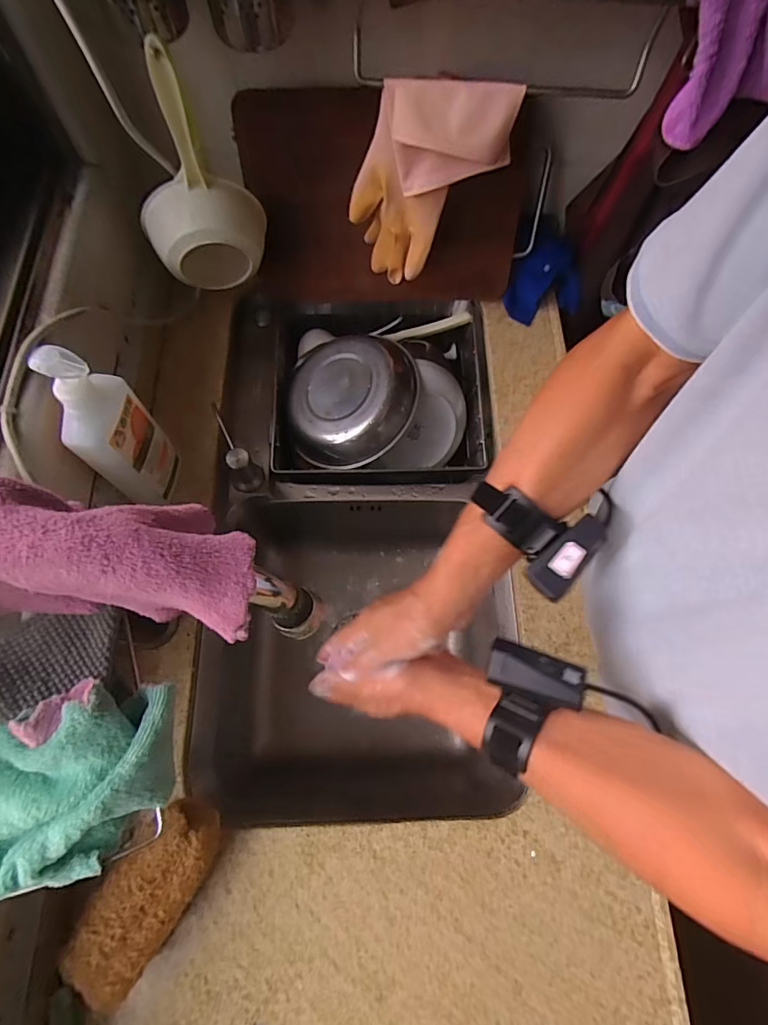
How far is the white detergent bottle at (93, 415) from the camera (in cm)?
49.1
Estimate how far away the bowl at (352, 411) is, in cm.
68.6
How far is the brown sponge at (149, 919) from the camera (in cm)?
43.8
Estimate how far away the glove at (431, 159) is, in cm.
54.0
